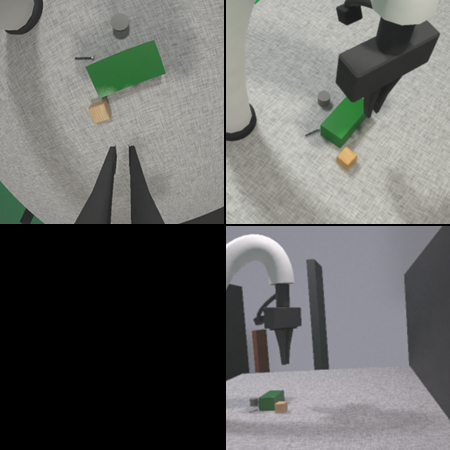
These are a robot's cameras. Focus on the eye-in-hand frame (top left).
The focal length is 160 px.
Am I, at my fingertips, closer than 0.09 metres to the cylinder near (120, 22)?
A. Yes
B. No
B
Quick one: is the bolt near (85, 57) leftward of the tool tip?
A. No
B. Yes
B
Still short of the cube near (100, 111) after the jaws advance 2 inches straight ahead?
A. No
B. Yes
B
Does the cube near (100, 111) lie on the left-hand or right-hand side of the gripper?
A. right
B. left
B
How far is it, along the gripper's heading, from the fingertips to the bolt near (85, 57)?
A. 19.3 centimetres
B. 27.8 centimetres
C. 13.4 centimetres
C
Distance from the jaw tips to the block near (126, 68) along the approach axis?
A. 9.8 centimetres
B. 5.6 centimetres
A
